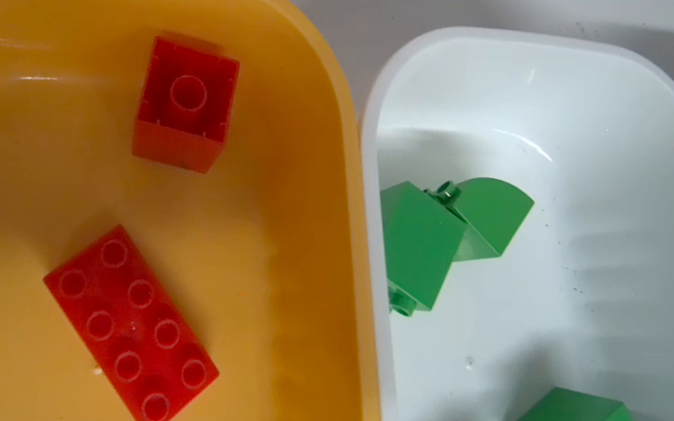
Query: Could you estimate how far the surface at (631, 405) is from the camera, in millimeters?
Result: 250 millimeters.
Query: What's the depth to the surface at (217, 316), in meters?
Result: 0.185 meters.
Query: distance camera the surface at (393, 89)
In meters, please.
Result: 0.166 meters.
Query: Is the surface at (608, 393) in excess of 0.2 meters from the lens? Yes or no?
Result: Yes.
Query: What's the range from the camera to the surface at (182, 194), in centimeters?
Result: 18.5 centimeters.
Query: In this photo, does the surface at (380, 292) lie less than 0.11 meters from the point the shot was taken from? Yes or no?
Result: No.
